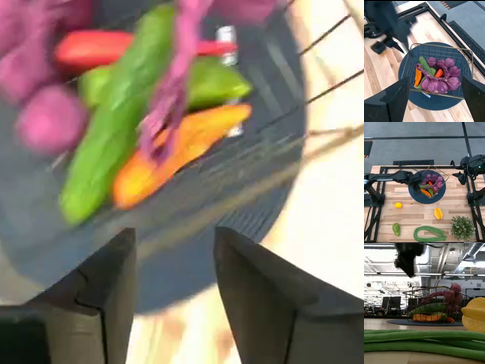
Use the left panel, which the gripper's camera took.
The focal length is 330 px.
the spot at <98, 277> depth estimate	6.8 cm.
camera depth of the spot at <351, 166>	30.7 cm.
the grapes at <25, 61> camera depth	22.3 cm.
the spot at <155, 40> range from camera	21.8 cm.
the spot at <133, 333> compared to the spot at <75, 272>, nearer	The spot at <75, 272>.
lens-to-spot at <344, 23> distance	31.1 cm.
